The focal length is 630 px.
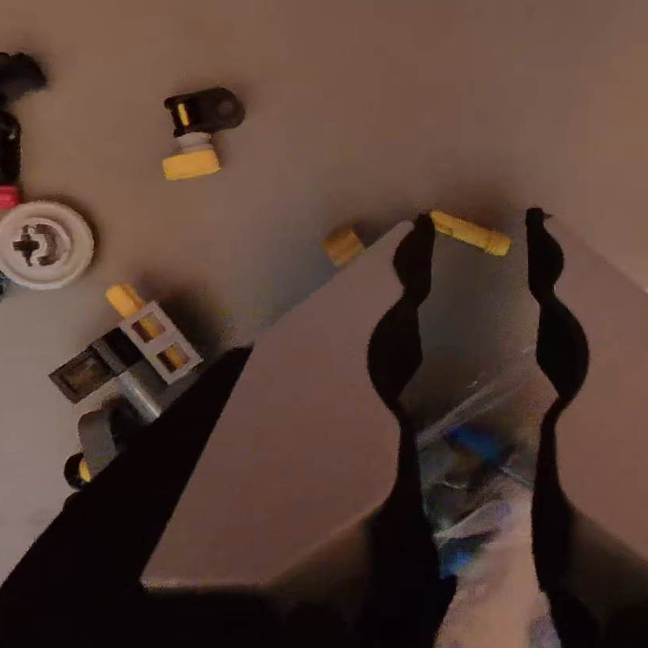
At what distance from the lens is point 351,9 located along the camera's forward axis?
0.483 feet

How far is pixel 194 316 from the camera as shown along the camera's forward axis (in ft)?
0.52

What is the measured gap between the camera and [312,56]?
149 mm

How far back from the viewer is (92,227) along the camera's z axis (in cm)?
15.7

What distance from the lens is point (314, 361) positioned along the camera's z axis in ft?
0.31
